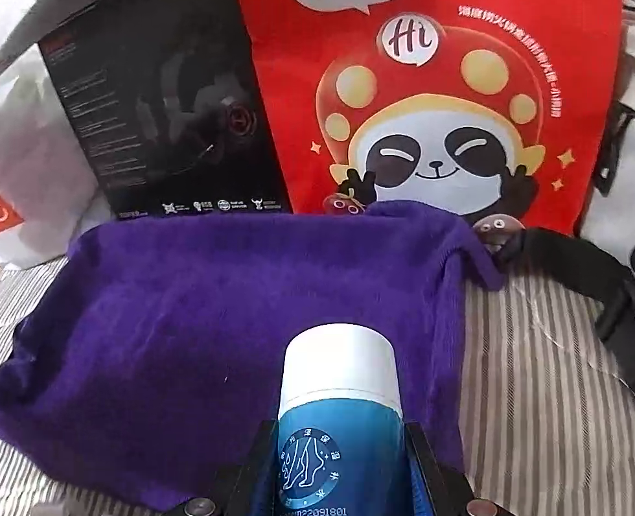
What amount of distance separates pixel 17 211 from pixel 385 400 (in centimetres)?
40.7

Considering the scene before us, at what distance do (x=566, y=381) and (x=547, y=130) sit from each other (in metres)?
0.16

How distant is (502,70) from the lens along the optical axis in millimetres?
201

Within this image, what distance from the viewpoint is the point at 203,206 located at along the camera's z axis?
364 mm

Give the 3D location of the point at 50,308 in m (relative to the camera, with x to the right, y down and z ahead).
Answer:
(-0.234, 0.032, 0.290)

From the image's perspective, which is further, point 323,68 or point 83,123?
point 83,123

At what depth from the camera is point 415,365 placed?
8.67 inches

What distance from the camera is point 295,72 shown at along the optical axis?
24.3 centimetres

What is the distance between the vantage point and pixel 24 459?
0.22 meters

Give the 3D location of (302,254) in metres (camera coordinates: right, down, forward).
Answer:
(-0.011, -0.003, 0.291)

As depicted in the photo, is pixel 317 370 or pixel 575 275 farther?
pixel 575 275

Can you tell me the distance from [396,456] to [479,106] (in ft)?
0.70

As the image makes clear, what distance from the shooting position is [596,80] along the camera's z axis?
182mm

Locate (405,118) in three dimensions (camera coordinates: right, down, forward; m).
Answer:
(0.054, -0.091, 0.241)

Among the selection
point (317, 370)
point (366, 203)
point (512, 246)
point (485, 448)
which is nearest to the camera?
point (317, 370)

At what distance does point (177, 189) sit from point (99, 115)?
108mm

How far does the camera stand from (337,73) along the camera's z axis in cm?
23.6

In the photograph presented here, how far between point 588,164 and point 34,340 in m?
0.44

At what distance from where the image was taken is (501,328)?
23.4 centimetres

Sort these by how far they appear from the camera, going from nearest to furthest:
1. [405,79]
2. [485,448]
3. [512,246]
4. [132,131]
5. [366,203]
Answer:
[485,448]
[405,79]
[512,246]
[366,203]
[132,131]

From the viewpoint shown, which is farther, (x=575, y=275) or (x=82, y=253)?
(x=82, y=253)

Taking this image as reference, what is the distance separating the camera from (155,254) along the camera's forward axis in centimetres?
33.1

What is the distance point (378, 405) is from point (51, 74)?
0.39 meters
